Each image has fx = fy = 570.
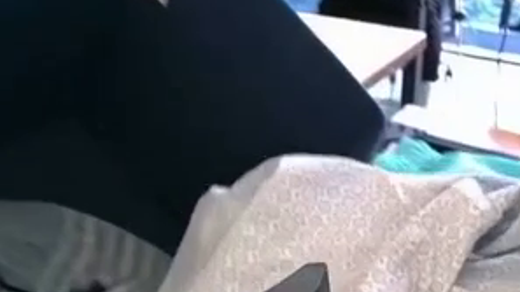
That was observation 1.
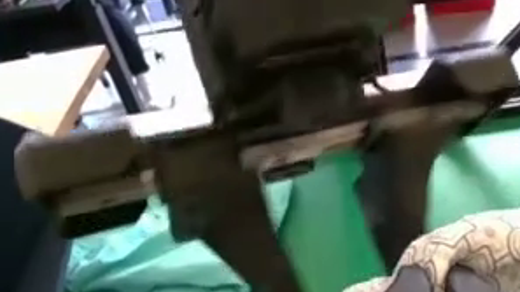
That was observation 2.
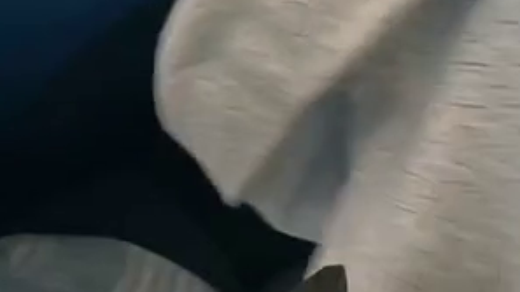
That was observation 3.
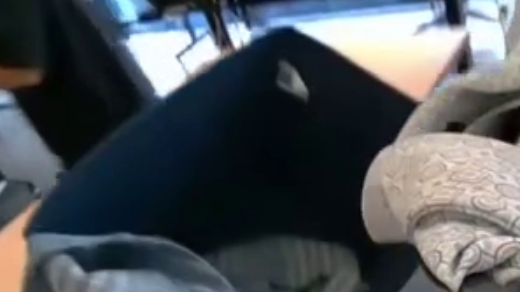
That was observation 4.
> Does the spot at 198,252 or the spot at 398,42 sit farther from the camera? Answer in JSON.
{"result": "spot at 398,42"}
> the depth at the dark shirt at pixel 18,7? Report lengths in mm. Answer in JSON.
{"result_mm": 1367}
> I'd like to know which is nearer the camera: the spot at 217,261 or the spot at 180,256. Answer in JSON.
{"result": "spot at 180,256"}
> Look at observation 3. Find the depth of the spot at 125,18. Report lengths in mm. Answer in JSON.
{"result_mm": 493}
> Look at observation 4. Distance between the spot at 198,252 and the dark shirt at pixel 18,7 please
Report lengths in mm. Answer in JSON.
{"result_mm": 901}
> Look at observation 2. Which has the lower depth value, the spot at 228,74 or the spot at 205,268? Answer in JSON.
{"result": "spot at 228,74"}
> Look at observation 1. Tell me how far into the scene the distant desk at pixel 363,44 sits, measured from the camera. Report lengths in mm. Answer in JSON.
{"result_mm": 1027}
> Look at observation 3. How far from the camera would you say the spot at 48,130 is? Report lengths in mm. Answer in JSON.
{"result_mm": 502}
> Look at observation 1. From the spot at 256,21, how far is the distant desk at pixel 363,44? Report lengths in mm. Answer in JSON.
{"result_mm": 609}
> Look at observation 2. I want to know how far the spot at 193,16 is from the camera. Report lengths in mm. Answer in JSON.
{"result_mm": 196}
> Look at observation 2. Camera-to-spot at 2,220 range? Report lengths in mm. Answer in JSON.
{"result_mm": 621}
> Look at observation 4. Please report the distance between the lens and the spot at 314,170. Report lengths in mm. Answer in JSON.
{"result_mm": 767}
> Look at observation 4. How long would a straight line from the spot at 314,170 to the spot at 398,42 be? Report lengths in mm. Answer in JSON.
{"result_mm": 678}
